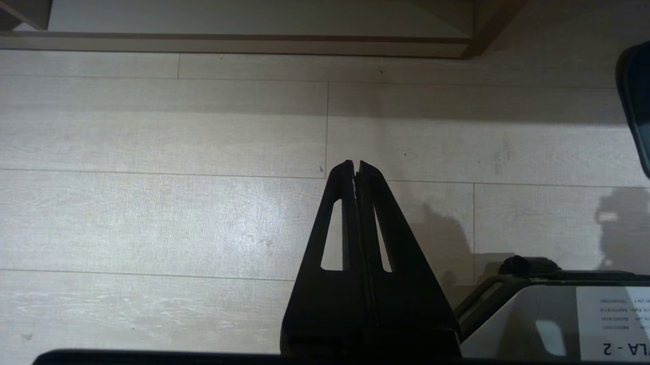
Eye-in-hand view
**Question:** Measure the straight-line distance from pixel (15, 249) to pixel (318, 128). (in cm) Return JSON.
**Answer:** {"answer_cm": 64.0}

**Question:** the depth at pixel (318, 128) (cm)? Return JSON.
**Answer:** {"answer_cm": 65.1}

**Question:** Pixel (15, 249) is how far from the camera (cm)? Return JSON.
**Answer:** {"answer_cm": 64.1}

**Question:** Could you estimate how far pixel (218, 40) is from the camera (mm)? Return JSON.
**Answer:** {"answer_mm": 615}

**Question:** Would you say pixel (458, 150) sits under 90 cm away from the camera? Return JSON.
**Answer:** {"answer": true}

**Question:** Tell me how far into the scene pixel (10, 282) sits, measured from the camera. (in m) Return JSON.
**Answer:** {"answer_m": 0.636}

